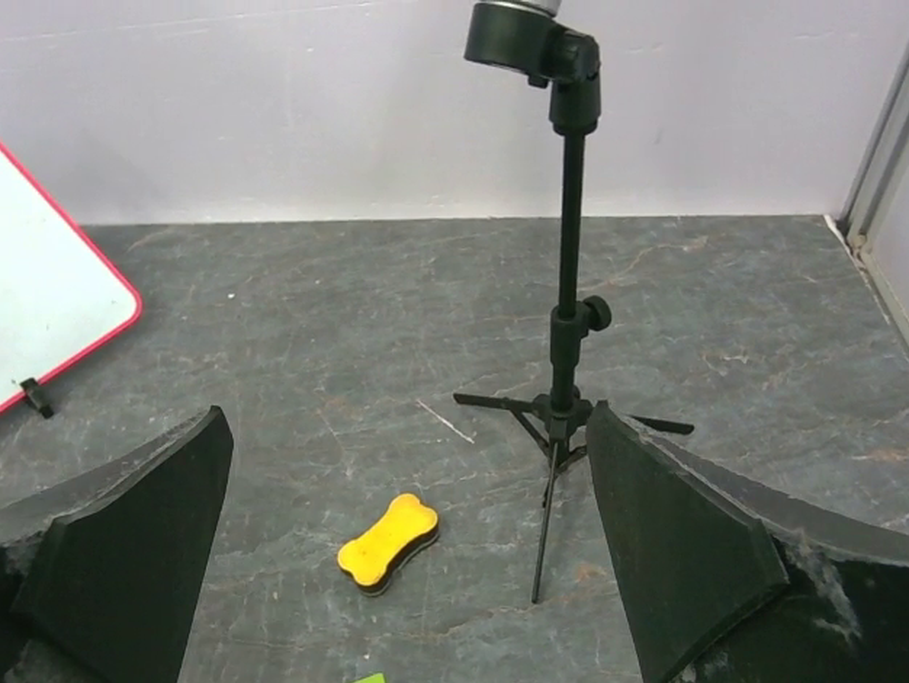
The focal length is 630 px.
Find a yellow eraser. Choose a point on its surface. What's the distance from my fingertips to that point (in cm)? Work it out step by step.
Where the fingertips would meet: pixel (408, 422), depth ≈ 15.0 cm
Yellow eraser: pixel (373, 555), depth ≈ 42.3 cm
Ahead = object depth − fingertip depth = 42.3 − 15.0 = 27.3 cm
Right of the fingertips ≈ -2.6 cm
Down from the fingertips ≈ 12.1 cm
Distance = √(ahead² + right² + down²) = √(27.3² + (-2.6)² + 12.1²) = 30.0 cm
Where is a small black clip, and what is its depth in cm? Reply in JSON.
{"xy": [35, 395], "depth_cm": 58.5}
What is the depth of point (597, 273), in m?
0.639
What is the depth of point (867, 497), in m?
0.427
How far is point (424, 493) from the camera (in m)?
0.477
